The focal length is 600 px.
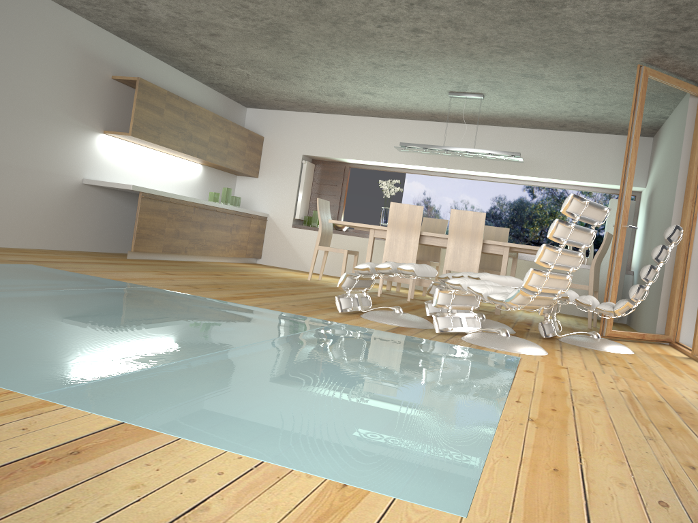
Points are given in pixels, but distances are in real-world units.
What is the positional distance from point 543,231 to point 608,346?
4383mm

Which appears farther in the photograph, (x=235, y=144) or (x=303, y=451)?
(x=235, y=144)

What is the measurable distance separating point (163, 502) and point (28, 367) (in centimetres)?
96

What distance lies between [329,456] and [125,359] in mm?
979

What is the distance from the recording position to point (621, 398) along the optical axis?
2681 millimetres

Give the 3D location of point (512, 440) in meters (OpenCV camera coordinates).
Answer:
(0.48, 0.58, 1.76)

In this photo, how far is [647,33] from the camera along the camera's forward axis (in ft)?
15.3

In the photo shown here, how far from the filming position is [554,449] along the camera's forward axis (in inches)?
68.7

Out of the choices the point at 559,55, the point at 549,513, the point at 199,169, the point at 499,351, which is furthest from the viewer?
the point at 199,169

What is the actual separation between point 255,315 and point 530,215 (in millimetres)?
6040

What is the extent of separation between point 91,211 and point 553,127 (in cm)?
590

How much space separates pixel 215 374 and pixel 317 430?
569mm

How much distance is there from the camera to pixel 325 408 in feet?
5.95

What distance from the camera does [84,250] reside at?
6773mm

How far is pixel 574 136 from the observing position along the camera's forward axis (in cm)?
815

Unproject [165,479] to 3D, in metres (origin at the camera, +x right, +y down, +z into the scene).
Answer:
(-0.35, 0.46, 1.16)

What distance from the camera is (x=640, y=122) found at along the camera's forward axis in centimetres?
527

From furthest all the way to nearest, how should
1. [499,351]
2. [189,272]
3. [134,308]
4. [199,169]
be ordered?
1. [199,169]
2. [189,272]
3. [499,351]
4. [134,308]

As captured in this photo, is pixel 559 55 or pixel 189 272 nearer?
pixel 559 55

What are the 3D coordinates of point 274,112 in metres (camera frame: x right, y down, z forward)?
(-1.18, -2.07, 9.57)

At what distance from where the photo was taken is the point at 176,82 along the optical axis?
7.93 metres

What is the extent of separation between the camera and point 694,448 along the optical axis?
1.98 metres

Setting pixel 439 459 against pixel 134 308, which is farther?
pixel 134 308
